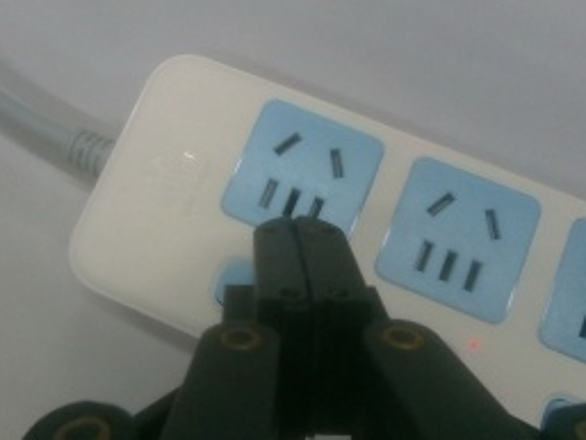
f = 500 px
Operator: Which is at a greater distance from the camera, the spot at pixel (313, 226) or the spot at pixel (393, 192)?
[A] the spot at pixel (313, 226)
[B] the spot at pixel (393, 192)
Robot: [B]
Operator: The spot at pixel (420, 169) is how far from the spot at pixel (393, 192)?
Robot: 0.9cm
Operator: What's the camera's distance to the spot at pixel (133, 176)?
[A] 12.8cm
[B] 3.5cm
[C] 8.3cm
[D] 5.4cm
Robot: [A]
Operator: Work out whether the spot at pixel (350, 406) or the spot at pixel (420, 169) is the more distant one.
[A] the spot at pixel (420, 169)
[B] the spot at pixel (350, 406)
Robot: [A]
